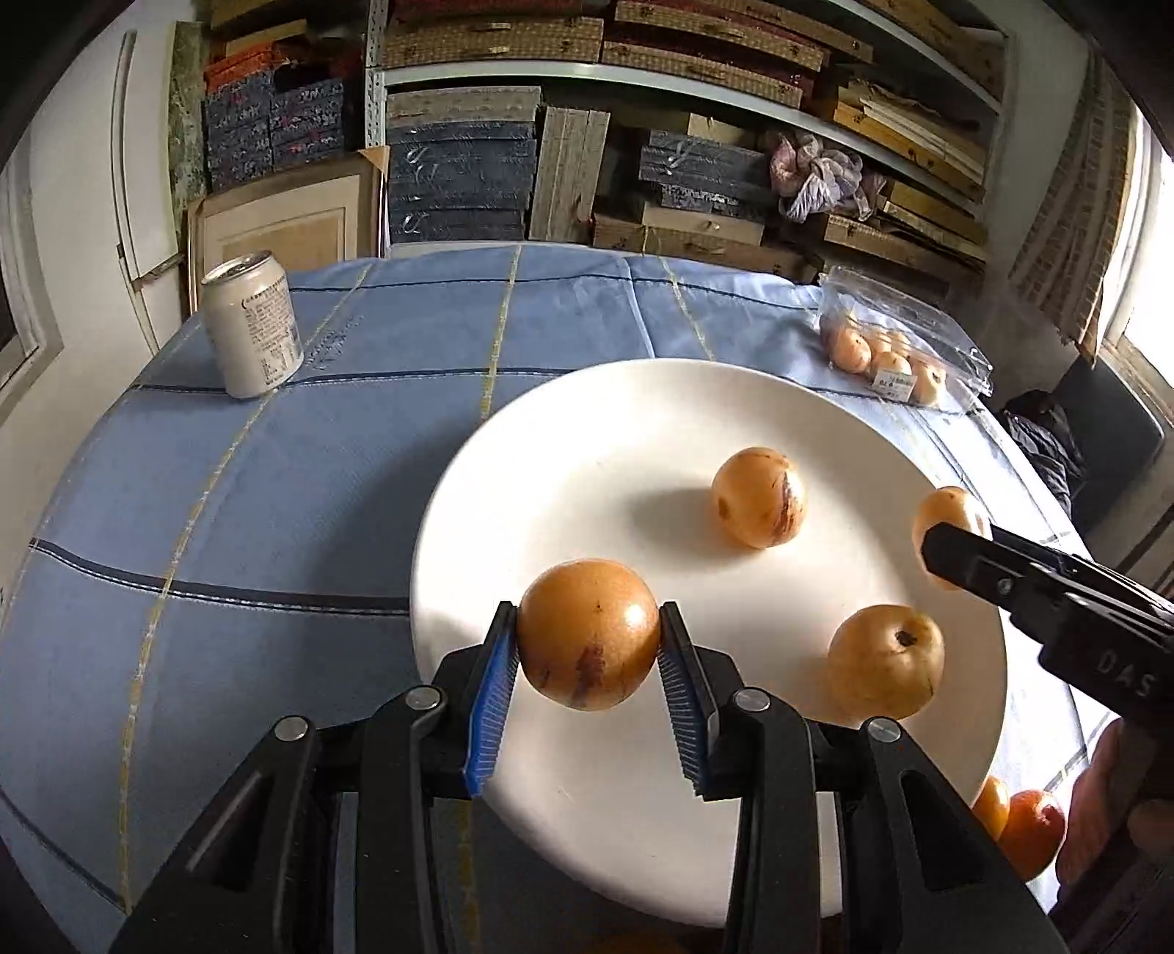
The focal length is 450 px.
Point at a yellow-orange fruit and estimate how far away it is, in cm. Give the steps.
Pixel: (588, 617)
Edges: (516, 634), (659, 634)
Size in pixels = 659 - 516 = 143 px
Physical size ~ 3.5 cm
Depth = focal length * physical size / size in pixels = 450 * 3.5 / 143 = 11.0 cm
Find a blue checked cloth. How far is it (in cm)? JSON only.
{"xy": [213, 581], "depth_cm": 15.1}
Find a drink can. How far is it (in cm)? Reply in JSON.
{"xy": [250, 323], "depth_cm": 20.2}
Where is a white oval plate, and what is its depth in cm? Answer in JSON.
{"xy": [601, 461], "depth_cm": 21.1}
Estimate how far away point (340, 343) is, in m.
0.287
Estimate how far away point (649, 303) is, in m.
0.368
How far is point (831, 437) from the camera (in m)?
0.229
